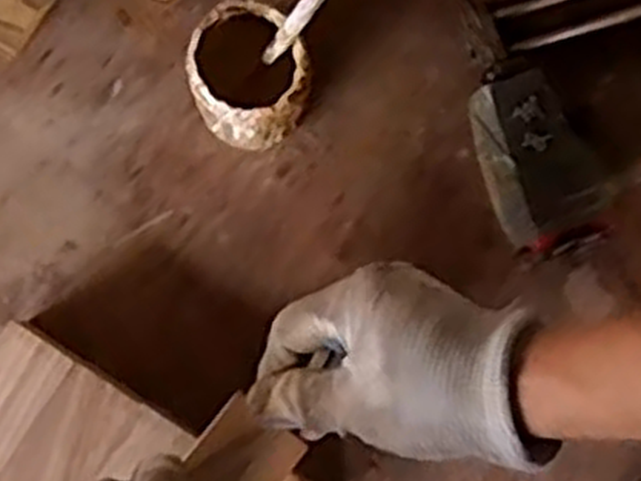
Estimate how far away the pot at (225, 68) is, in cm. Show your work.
Edge pixels: (248, 0), (247, 151)
Real span: about 8.8 cm
Apparent span = sqrt((248 - 247)^2 + (151 - 0)^2) = 151 px
Focal length: about 990 px
Distance = focal length * real span / apparent span = 990 * 8.8 / 151 = 57.7 cm
